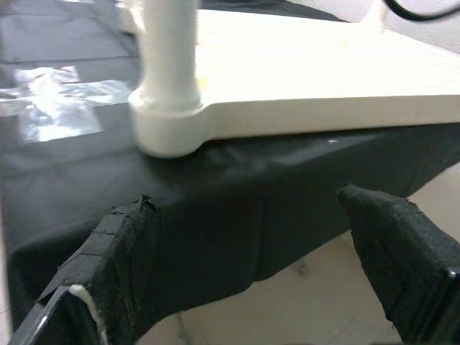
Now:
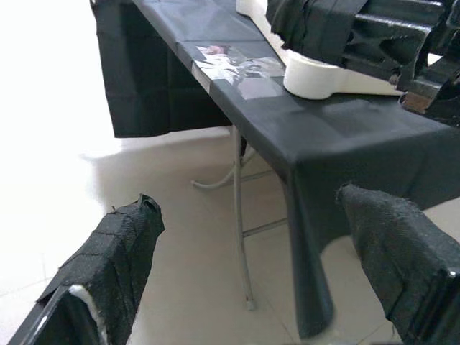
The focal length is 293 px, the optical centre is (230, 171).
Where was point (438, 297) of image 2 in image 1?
on the gripper
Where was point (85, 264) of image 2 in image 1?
on the gripper
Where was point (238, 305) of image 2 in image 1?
out of view
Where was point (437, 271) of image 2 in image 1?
on the gripper
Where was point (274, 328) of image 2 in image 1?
out of view
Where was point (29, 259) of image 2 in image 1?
out of view
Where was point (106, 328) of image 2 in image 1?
on the gripper
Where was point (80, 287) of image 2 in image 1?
on the gripper
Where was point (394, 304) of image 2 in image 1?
on the gripper
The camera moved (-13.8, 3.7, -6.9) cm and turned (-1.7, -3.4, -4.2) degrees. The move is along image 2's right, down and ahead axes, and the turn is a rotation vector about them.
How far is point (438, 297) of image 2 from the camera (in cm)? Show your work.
Match in image 1: it moves with the camera, so can't triangulate
Depth by eye ≈ 6.0 cm
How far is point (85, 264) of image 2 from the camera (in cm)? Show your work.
Match in image 1: it moves with the camera, so can't triangulate
Depth by eye ≈ 6.4 cm
